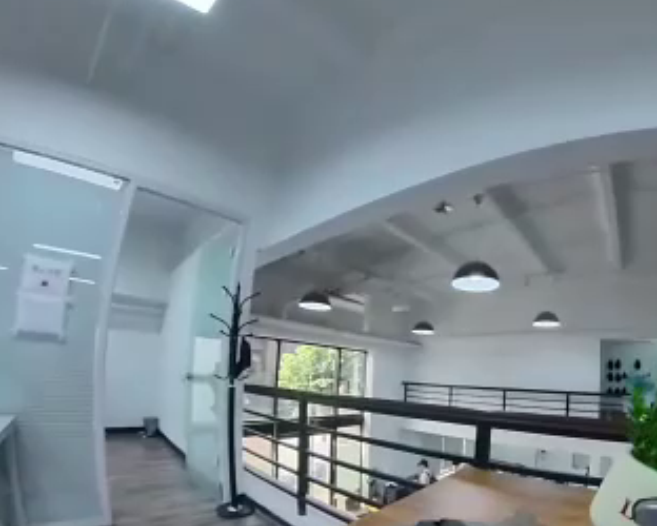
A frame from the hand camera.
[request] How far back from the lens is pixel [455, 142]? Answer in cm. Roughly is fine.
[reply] 168 centimeters
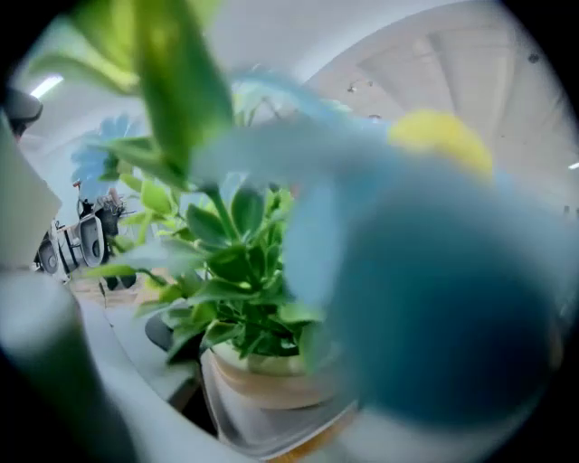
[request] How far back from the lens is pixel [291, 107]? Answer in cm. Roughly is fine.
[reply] 178 centimeters
